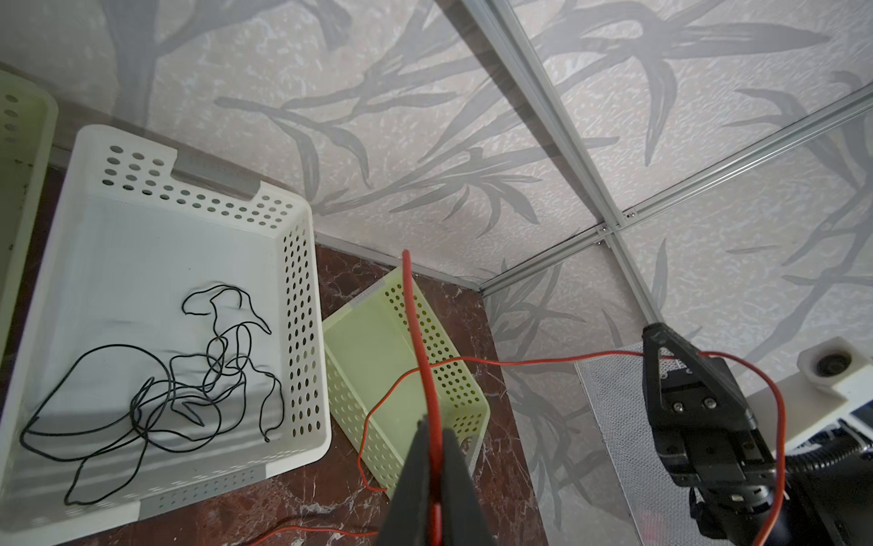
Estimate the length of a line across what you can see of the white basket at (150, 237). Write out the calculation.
True size ≈ 29.7 cm
Opposite edges: (165, 146), (165, 511)
Apparent size = 511 - 146 = 365 px
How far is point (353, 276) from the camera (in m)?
0.539
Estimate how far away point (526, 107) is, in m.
0.425
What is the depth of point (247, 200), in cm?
38.2
